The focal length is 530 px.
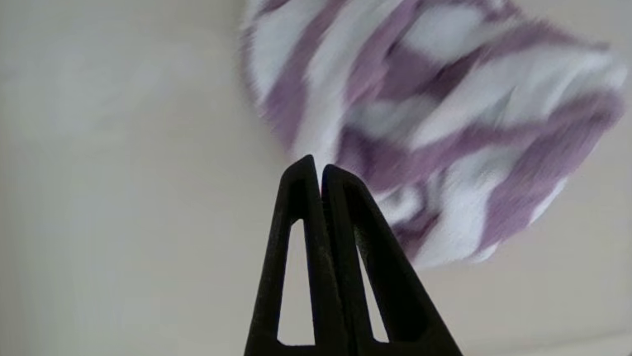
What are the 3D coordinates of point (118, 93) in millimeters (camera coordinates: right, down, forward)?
(-100, -43, 266)

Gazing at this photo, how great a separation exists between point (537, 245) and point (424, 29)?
6.39 inches

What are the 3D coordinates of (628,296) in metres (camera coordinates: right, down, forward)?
(0.196, 0.075, 0.341)

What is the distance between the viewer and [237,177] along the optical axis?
284 millimetres

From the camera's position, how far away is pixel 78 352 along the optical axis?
0.893ft

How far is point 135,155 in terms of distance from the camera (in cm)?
27.0

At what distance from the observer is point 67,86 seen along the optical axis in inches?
10.21

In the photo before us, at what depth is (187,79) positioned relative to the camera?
274mm

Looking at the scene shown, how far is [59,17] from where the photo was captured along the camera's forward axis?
0.256m

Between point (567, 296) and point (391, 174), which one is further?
point (567, 296)

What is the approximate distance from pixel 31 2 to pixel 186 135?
97 millimetres

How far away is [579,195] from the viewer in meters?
0.329

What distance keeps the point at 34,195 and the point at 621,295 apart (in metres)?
0.349

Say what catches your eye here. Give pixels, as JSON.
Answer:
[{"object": "towel", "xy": [425, 87]}]

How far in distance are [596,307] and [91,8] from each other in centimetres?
33.9

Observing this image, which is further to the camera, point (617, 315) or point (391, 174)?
point (617, 315)

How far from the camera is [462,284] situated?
1.046 ft
